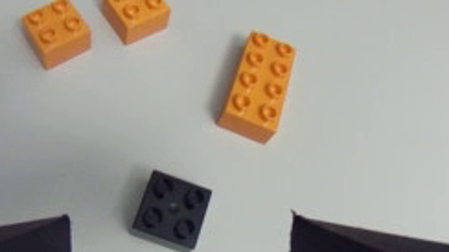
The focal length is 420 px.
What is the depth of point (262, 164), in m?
0.238
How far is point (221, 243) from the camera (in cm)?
21.3
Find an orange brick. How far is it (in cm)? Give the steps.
Position in the image: (253, 103)
Endpoints: (235, 78), (283, 96)
Size in the image = √((283 - 235)² + (96 - 78)²) = 51 px
Physical size ≈ 2.9 cm
Depth = focal length · physical size / size in the image = 420 · 2.9 / 51 = 23.9 cm
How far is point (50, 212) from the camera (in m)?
0.203
